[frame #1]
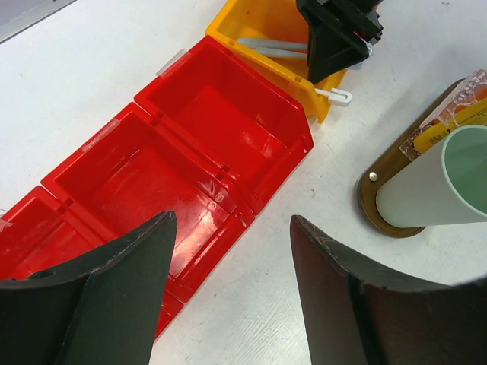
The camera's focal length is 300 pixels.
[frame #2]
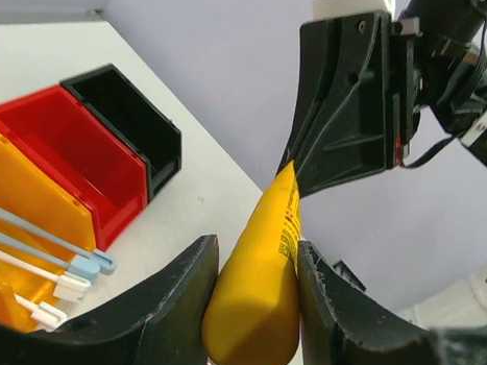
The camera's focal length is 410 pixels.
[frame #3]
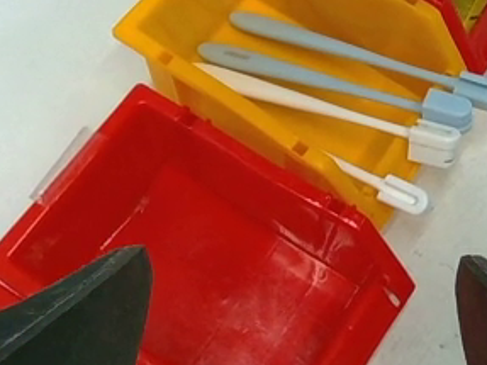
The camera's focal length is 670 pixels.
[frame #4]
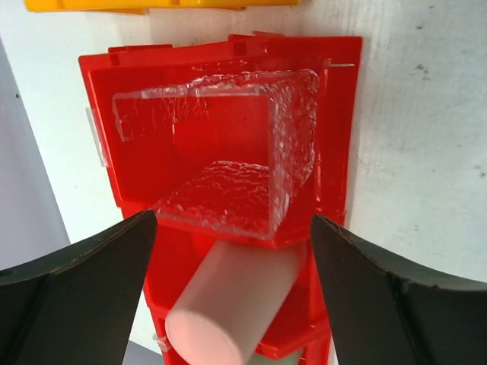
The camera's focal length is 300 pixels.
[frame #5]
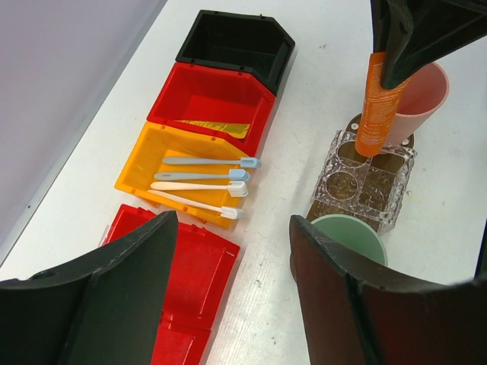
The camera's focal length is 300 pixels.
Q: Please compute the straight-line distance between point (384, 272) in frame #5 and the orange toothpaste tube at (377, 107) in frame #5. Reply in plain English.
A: A string stretched from point (384, 272) in frame #5 to the orange toothpaste tube at (377, 107) in frame #5 would measure 0.214 metres.
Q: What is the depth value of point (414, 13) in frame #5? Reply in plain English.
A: Point (414, 13) in frame #5 has a depth from the camera of 0.158 metres.
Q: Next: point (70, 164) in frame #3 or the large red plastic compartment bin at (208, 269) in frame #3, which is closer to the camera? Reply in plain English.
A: Of the large red plastic compartment bin at (208, 269) in frame #3 and point (70, 164) in frame #3, the one nearer the lens is point (70, 164) in frame #3.
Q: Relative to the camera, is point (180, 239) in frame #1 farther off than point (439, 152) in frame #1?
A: Yes
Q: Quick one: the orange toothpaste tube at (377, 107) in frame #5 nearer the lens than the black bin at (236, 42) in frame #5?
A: Yes
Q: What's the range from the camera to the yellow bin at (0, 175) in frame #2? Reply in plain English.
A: The depth of the yellow bin at (0, 175) in frame #2 is 0.419 metres.
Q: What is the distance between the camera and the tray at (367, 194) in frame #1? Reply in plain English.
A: The depth of the tray at (367, 194) in frame #1 is 0.375 metres.
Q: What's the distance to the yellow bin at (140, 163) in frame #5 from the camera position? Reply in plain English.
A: The yellow bin at (140, 163) in frame #5 appears at a camera distance of 0.485 metres.
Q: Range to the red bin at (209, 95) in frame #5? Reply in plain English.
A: Relative to the camera, the red bin at (209, 95) in frame #5 sits at a depth of 0.562 metres.
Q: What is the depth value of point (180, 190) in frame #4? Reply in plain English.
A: Point (180, 190) in frame #4 is at a depth of 0.234 metres.
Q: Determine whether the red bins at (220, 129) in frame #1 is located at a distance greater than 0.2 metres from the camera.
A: Yes
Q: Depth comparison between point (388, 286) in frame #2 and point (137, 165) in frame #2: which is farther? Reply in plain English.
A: Of point (388, 286) in frame #2 and point (137, 165) in frame #2, the one sitting further away is point (388, 286) in frame #2.
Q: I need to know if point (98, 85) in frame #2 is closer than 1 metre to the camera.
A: Yes
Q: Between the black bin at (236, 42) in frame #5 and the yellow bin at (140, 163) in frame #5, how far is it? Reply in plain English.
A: The straight-line distance between the yellow bin at (140, 163) in frame #5 and the black bin at (236, 42) in frame #5 is 0.304 metres.
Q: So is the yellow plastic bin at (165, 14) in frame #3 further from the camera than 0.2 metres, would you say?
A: Yes
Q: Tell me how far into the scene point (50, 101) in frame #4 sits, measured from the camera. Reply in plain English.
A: The range from the camera to point (50, 101) in frame #4 is 0.352 metres.
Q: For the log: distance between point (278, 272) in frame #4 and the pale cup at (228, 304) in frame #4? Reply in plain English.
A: The actual distance between point (278, 272) in frame #4 and the pale cup at (228, 304) in frame #4 is close to 0.054 metres.
